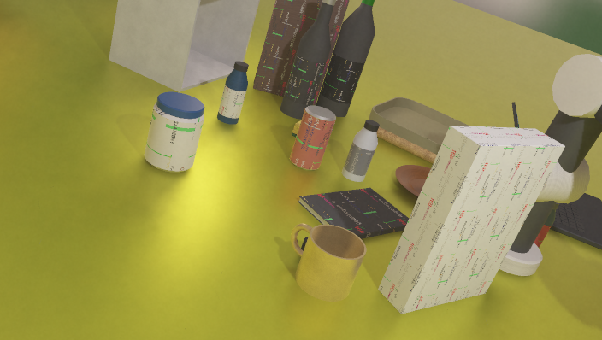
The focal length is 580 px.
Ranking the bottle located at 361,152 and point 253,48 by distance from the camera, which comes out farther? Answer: point 253,48
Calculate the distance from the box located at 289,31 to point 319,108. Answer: 38.4 cm
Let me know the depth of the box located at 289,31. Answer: 149.0 cm
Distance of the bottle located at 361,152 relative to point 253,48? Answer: 84.1 cm
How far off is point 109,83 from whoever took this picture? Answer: 130.4 cm
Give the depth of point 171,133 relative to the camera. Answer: 99.5 cm
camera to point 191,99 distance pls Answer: 103.7 cm
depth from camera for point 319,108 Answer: 118.9 cm
